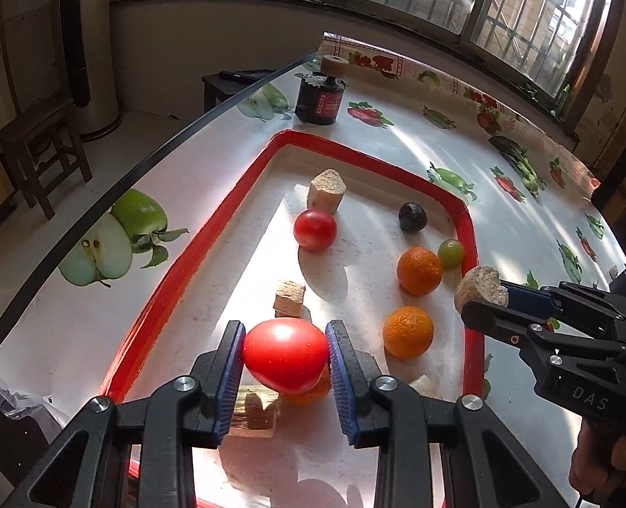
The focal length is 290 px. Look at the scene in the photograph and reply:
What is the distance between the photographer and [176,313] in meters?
0.167

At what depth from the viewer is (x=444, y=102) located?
1.758 ft

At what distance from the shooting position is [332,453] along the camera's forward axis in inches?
5.47

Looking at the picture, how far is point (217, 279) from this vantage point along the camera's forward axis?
7.46 inches

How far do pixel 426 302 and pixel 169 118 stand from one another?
6.475ft

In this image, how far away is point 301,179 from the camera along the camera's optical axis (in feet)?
0.901

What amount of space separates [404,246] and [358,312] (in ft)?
0.282

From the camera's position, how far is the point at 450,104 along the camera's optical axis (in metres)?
0.537

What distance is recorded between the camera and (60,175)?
1.021m

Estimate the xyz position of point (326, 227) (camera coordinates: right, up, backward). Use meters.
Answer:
(0.009, 0.019, -0.209)

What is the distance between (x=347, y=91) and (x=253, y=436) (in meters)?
0.533

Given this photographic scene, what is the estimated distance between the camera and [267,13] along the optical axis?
103.7 cm

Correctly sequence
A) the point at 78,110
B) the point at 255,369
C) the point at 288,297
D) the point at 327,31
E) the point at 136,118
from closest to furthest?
the point at 255,369 → the point at 288,297 → the point at 327,31 → the point at 78,110 → the point at 136,118

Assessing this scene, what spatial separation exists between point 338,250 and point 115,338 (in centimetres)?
17.4

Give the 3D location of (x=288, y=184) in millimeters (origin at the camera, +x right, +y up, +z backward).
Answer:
(-22, 64, -265)

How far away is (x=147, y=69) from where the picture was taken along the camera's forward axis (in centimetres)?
132.9

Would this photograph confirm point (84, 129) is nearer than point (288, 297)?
No

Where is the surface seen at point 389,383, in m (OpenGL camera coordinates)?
(0.024, -0.039, -0.081)

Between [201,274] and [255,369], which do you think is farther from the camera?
[201,274]

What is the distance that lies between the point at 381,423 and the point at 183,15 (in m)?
1.800

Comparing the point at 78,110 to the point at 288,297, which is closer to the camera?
the point at 288,297

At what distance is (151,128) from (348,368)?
76.90 inches

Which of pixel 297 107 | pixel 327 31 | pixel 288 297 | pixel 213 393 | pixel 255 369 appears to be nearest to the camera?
pixel 213 393
